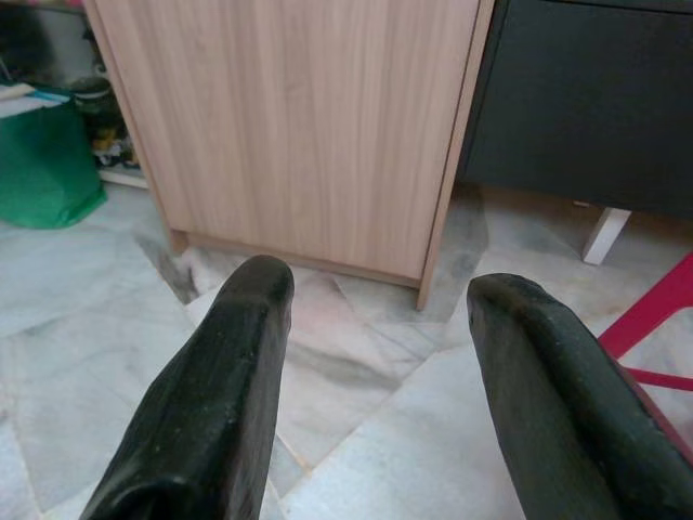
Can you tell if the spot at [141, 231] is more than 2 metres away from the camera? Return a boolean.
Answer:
False
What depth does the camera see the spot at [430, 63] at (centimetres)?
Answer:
Depth: 58.2 centimetres.
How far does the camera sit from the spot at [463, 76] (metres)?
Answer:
Maybe 0.583 metres.
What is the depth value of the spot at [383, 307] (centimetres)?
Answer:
Maybe 92.4 centimetres.
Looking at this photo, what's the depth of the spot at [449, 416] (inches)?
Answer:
Roughly 29.4 inches.
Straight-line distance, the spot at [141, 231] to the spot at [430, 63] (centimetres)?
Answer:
81.4 centimetres or so.
